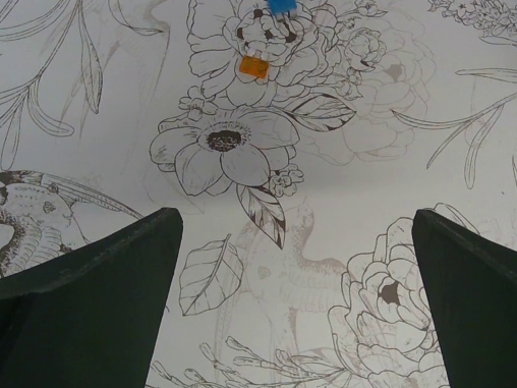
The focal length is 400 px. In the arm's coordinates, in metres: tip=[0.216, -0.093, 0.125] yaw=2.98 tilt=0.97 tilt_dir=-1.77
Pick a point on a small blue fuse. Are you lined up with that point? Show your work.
Small blue fuse: at (283, 3)
Spot straight below the gripper: (281, 211)
Error right in the picture ~ 0.002 m
Error up in the picture ~ 0.146 m
Picture right, in the arm's axes = (cos(yaw), sin(yaw)) = (cos(2.98), sin(2.98)) = (-0.987, 0.161)
Picture up, in the arm's axes = (-sin(yaw), cos(yaw)) = (-0.161, -0.987)
Move = error right * picture right + error up * picture up = 0.002 * (-0.987, 0.161) + 0.146 * (-0.161, -0.987) = (-0.025, -0.144) m
Target = tip + move = (0.216, -0.093) + (-0.025, -0.144) = (0.191, -0.237) m
Length of the move = sqrt((-0.025)**2 + (-0.144)**2) = 0.146 m
Lined up (within 0.02 m)? 0.146 >= 0.02, so no
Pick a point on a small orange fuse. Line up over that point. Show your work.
Small orange fuse: at (251, 65)
Spot straight below the gripper: (281, 211)
Error right in the picture ~ -0.021 m
Error up in the picture ~ 0.101 m
Picture right, in the arm's axes = (cos(yaw), sin(yaw)) = (cos(2.98), sin(2.98)) = (-0.987, 0.161)
Picture up, in the arm's axes = (-sin(yaw), cos(yaw)) = (-0.161, -0.987)
Move = error right * picture right + error up * picture up = -0.021 * (-0.987, 0.161) + 0.101 * (-0.161, -0.987) = (0.004, -0.103) m
Target = tip + move = (0.216, -0.093) + (0.004, -0.103) = (0.220, -0.196) m
Length of the move = sqrt(0.004**2 + (-0.103)**2) = 0.103 m
Lined up before the move (within 0.02 m)? 0.103 >= 0.02, so no
